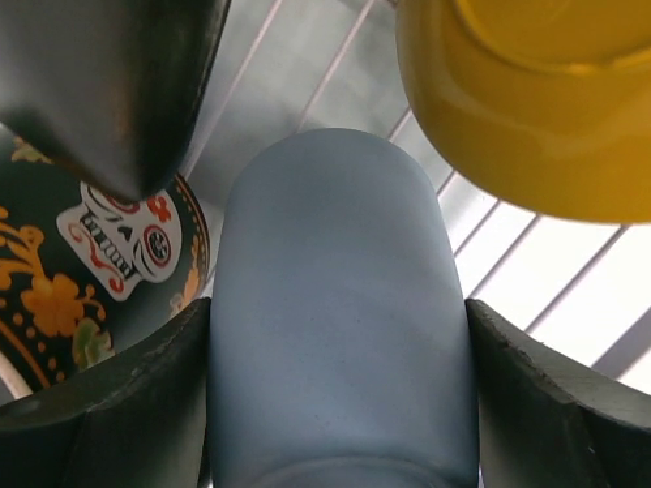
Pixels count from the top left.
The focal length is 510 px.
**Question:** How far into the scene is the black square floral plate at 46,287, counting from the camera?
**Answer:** The depth is 0.129 m.

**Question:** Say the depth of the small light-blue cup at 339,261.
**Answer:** I'd estimate 0.117 m.

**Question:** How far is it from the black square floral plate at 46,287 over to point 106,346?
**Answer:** Somewhere around 0.023 m.

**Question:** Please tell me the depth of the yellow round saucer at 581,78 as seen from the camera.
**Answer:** The yellow round saucer at 581,78 sits about 0.114 m away.

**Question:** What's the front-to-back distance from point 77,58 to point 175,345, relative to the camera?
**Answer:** 0.029 m behind.

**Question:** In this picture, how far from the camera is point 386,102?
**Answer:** I'd estimate 0.207 m.

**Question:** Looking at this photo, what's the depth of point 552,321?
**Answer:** 0.234 m.

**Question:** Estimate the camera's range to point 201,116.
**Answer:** Looks like 0.218 m.

